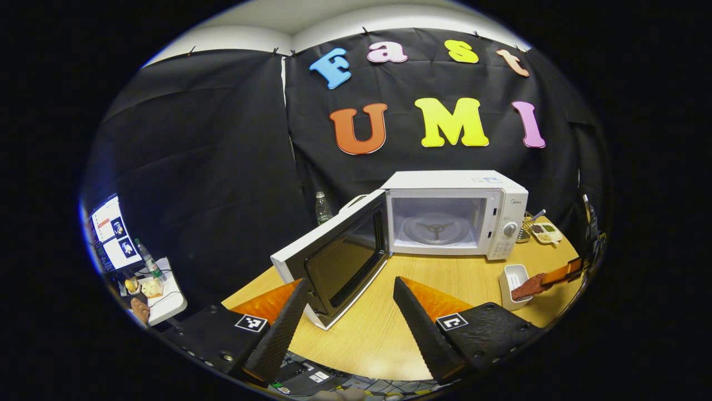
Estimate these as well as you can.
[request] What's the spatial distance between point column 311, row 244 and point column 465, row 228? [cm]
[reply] About 48.6 centimeters.
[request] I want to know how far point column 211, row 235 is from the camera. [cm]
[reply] About 64.8 centimeters.
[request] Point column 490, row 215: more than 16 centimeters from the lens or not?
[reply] Yes.
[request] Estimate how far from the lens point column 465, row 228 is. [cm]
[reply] About 48.4 centimeters.
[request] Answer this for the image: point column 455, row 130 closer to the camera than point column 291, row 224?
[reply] Yes.
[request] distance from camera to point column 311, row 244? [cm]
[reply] About 23.3 centimeters.
